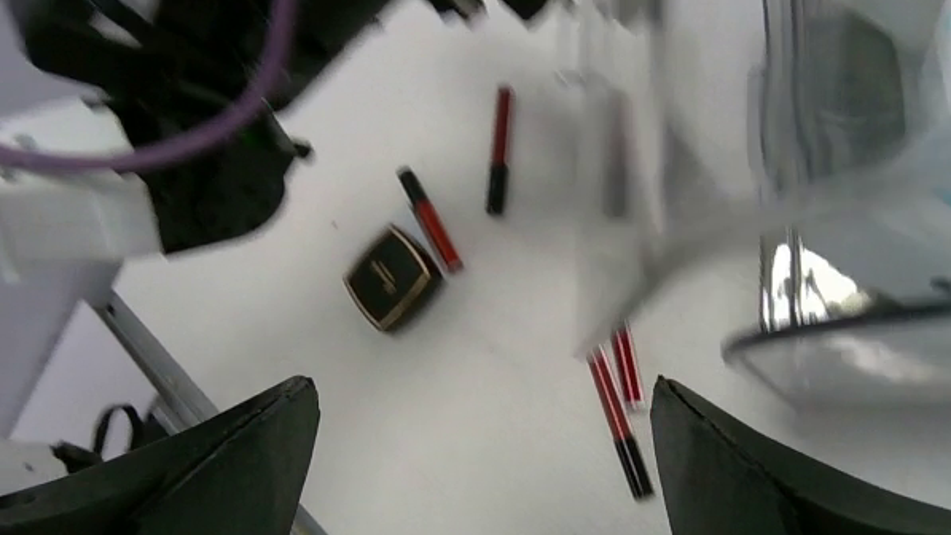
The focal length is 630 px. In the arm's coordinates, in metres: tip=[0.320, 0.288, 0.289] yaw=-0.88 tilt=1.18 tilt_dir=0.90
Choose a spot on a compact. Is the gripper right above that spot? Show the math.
Compact: pixel (394, 279)
Spot straight below the gripper: (700, 444)
Gap right in the image ≈ -0.211 m
Gap up in the image ≈ 0.124 m
Image right, in the arm's axes = (cos(yaw), sin(yaw)) = (cos(-0.88), sin(-0.88)) = (0.637, -0.771)
Image up, in the arm's axes = (-sin(yaw), cos(yaw)) = (0.771, 0.637)
Move = gap right × image right + gap up × image up = -0.211 × (0.637, -0.771) + 0.124 × (0.771, 0.637) = (-0.039, 0.242) m
New position = tip + move = (0.320, 0.288) + (-0.039, 0.242) = (0.281, 0.530) m
Distance to move = √((-0.039)² + 0.242²) = 0.245 m
Lined up (within 0.02 m)? 0.245 ≥ 0.02, so no
